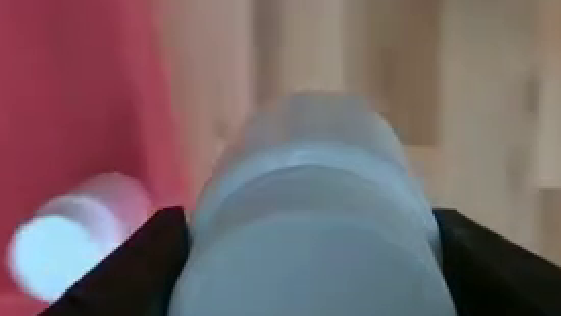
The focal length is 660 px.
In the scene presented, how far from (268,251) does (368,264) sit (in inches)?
0.45

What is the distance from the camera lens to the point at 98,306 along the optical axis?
71 millimetres

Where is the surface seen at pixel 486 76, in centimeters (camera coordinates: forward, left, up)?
(30.3, -9.4, 3.8)

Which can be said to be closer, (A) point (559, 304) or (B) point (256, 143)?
(A) point (559, 304)

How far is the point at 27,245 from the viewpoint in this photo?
10.28 inches

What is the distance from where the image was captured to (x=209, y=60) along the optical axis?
31.5 cm

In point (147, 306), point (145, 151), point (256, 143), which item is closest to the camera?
point (147, 306)

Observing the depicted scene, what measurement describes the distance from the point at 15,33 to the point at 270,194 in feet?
0.92

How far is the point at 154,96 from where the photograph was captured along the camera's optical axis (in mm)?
319

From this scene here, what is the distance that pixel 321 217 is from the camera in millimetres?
75

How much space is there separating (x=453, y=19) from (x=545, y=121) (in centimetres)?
6.2

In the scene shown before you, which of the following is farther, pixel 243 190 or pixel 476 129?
pixel 476 129

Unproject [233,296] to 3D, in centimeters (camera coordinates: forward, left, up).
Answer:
(7.7, 0.5, -1.6)

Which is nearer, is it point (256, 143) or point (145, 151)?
point (256, 143)

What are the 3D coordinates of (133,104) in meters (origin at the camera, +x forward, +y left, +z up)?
(0.321, 0.073, 0.026)

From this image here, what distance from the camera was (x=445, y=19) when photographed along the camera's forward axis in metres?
0.30

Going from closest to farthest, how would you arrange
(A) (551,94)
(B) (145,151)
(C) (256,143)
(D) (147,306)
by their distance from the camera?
(D) (147,306)
(C) (256,143)
(A) (551,94)
(B) (145,151)

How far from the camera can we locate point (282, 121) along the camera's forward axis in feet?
0.39

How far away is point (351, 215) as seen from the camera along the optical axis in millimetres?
76

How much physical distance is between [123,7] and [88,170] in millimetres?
83

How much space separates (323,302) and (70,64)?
0.28 meters

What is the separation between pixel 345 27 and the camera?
1.002 ft
